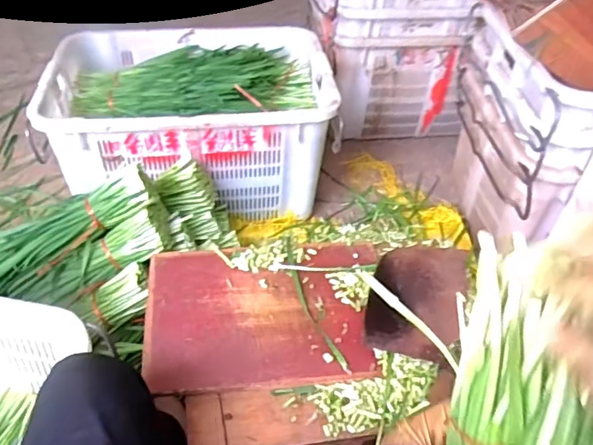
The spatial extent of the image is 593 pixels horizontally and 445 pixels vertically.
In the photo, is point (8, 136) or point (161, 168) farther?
point (8, 136)

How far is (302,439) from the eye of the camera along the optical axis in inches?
25.26

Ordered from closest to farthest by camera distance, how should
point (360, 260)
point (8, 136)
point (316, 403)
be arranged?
point (316, 403) → point (360, 260) → point (8, 136)

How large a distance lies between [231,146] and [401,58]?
0.549m

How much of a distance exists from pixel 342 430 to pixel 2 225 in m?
0.976

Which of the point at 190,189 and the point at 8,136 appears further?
the point at 8,136

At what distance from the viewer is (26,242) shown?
2.982 feet

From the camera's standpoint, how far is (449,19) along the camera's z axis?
4.166 feet

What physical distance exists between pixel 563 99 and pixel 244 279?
1.948ft

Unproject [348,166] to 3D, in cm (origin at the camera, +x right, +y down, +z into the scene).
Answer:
(14.7, -15.8, 144.0)

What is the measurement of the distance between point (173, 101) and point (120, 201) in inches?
13.20

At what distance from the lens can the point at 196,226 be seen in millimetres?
1045

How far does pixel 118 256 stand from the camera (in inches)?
36.24

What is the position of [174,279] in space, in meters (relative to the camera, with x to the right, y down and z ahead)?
(-0.189, 0.088, 0.775)

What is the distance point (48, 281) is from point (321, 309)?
502 millimetres

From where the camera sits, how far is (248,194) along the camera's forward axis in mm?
1205

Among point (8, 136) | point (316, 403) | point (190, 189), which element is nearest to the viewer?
point (316, 403)

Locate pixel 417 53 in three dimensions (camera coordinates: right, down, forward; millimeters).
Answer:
(311, -434, 1321)

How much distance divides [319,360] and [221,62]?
30.76 inches

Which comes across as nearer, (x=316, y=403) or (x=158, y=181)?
(x=316, y=403)

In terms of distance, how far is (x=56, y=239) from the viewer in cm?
91.7

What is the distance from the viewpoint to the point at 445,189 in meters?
1.383

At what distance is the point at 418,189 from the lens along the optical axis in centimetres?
138.3
